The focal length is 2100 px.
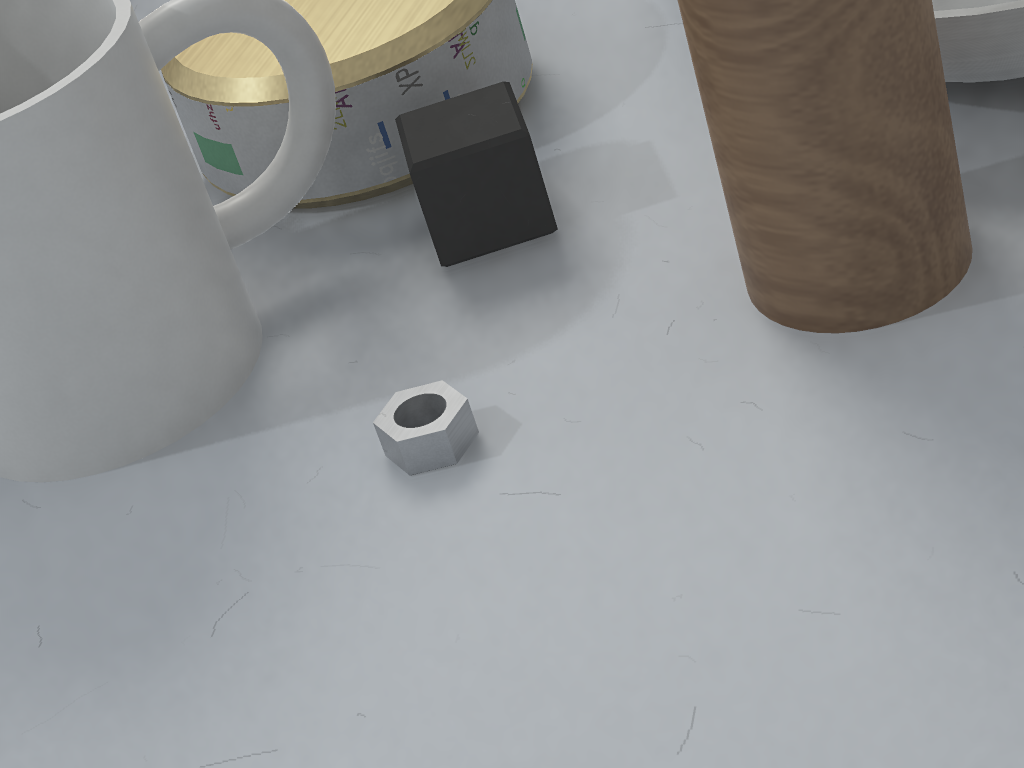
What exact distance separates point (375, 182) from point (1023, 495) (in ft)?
0.61

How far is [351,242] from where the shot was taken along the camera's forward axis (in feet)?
1.54

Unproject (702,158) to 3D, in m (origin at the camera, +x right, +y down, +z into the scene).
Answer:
(0.042, -0.049, 0.458)

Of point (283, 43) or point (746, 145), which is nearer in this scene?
point (746, 145)

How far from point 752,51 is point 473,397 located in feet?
0.30

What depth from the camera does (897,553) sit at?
341 mm

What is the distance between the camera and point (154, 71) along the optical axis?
40.9 centimetres

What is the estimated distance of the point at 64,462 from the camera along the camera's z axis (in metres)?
0.42

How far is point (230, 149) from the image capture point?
48.0 centimetres

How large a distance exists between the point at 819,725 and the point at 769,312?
108 mm

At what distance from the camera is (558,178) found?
1.532 feet

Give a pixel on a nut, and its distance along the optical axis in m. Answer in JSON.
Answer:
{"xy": [426, 427], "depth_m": 0.389}

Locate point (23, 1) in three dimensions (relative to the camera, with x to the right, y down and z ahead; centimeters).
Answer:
(-10.0, -7.8, 43.0)

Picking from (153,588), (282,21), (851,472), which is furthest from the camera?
(282,21)

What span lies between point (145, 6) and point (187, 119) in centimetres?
13.5

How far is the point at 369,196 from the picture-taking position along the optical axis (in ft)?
1.58

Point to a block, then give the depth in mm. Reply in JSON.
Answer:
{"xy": [476, 174], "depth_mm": 437}

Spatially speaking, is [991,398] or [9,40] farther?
[9,40]

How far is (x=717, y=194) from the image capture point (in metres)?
0.44
